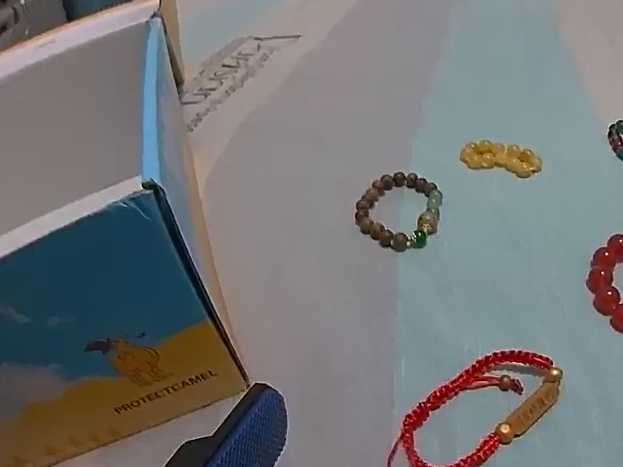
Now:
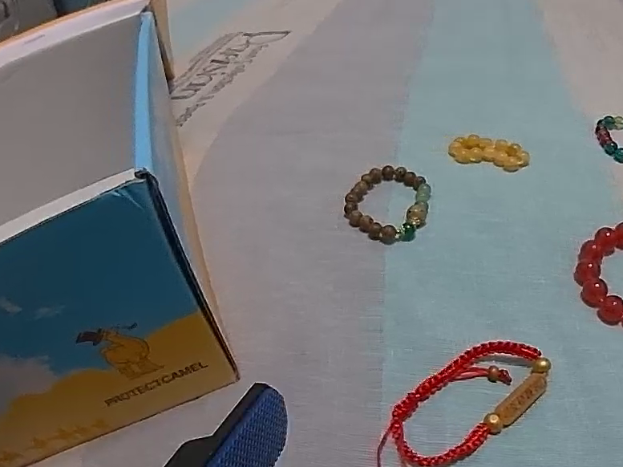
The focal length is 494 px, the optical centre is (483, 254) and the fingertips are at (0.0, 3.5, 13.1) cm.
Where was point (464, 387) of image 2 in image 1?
[475, 396]
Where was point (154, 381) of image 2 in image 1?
[164, 389]
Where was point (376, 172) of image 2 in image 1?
[387, 178]
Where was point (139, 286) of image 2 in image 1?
[148, 295]
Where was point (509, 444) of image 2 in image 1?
[524, 456]
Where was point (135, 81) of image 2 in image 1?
[143, 87]
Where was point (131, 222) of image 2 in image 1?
[139, 233]
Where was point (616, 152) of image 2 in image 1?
out of view
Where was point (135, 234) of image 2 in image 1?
[143, 245]
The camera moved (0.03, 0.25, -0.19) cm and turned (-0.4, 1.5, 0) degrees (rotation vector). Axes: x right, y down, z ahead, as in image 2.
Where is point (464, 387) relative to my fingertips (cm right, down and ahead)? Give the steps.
Match in image 1: (475, 396)
Lens distortion: small
Corrected for the turn = (475, 396) rotated by (0.4, -1.5, 0) degrees = (462, 392)
Disparity in y = 392 - 387 = 5 px, too small to triangulate
Estimated depth ~ 21.4 cm
Right of the camera = (x - centre x) * depth / focal length = (464 - 483) * 21.4 / 494 = -0.8 cm
Down from the camera = (y - centre y) * depth / focal length = (387 - 254) * 21.4 / 494 = 5.8 cm
From the fingertips = (right, down, depth) - fingertips = (-0.8, 5.8, 21.4) - (0.0, 3.5, 13.1) = (-0.8, 2.3, 8.3) cm
If I closed now, would that point be between the fingertips? no
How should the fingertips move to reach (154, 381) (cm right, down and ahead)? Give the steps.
Match in image 1: (164, 389)
Lens distortion: too large to triangulate
Estimated depth ~ 17.3 cm
Right of the camera ~ -14.1 cm
Down from the camera ~ 5.5 cm
From the fingertips = (right, down, depth) - fingertips = (-14.1, 5.5, 17.3) - (0.0, 3.5, 13.1) = (-14.1, 2.0, 4.2) cm
If I closed now, would that point be between the fingertips? no
